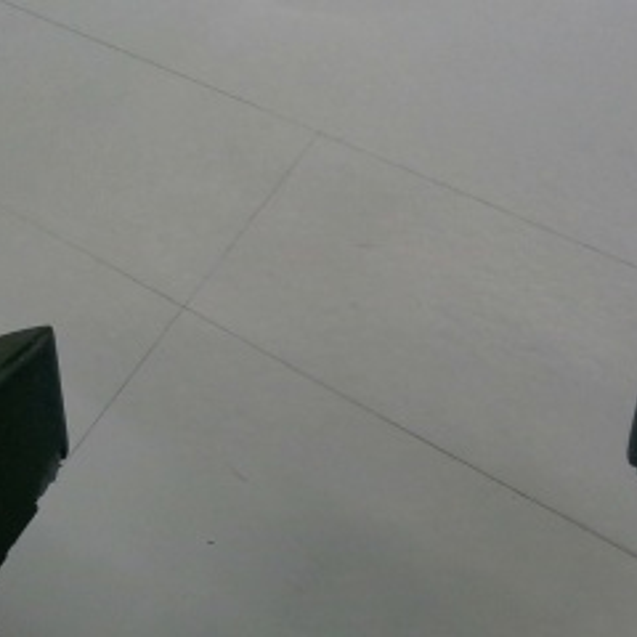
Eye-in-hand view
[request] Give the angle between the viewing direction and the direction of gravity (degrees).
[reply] 26 deg
